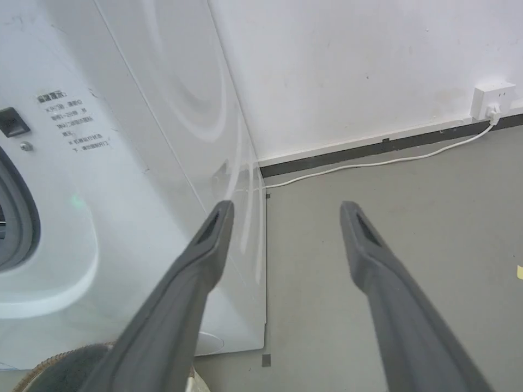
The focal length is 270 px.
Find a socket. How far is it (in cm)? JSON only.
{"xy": [491, 98], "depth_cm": 71.0}
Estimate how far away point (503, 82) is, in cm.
71.4
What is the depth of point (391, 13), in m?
0.608
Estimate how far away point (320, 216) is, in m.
0.702
